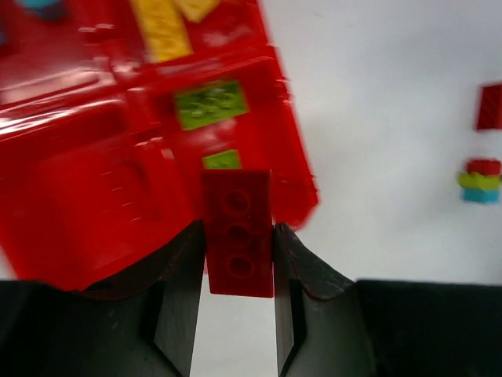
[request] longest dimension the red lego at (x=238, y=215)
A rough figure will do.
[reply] About 6 centimeters, I think.
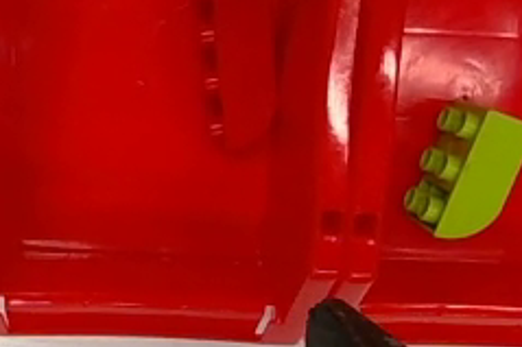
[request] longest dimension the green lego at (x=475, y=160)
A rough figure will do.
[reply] About 5 centimeters, I think.
